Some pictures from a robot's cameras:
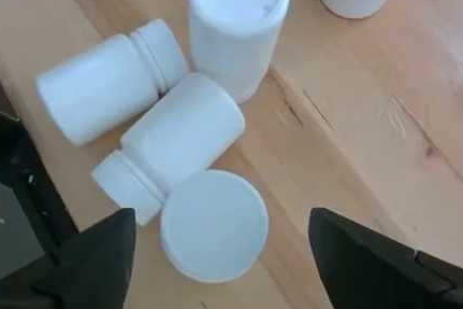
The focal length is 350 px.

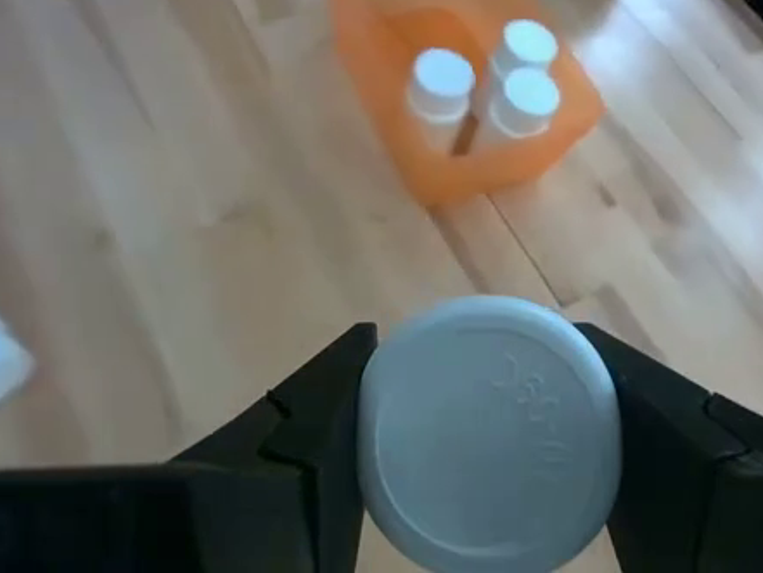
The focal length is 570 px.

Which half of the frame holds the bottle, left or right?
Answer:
right
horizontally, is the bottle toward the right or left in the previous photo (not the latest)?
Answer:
left
